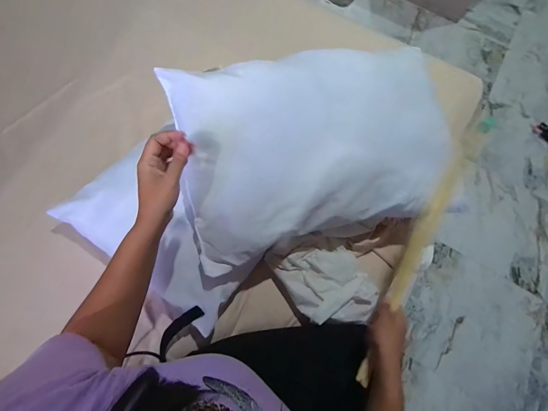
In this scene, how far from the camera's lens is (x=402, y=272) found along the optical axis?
1.911 feet

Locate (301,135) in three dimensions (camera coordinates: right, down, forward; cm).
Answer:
(5.1, -12.7, 54.1)

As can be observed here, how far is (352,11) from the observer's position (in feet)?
6.283

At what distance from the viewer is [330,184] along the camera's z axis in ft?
1.827

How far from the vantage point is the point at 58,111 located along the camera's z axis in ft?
2.678

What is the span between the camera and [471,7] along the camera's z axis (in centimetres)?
200.1

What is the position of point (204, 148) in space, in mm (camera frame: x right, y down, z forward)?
(-126, -105, 541)

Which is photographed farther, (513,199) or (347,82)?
(513,199)

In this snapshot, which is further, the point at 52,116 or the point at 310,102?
the point at 52,116

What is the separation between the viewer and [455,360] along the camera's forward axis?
3.623ft

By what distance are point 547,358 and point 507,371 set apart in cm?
18.2

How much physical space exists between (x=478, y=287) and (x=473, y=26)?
65.85 inches

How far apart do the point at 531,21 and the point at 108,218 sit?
281.4 centimetres

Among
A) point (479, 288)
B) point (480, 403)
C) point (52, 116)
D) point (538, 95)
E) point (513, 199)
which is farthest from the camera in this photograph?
point (538, 95)

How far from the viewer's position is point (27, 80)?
3.721 feet

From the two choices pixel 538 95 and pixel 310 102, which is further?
pixel 538 95

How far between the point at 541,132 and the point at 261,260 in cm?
179.0

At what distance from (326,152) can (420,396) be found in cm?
104.6

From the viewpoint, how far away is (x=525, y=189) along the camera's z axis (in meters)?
1.428

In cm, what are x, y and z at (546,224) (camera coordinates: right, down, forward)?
(124.0, 8.8, 135.1)

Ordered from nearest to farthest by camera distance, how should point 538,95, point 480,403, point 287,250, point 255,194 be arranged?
point 255,194 < point 287,250 < point 480,403 < point 538,95

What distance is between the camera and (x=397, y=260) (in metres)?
0.681

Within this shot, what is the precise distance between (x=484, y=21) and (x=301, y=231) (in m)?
2.258
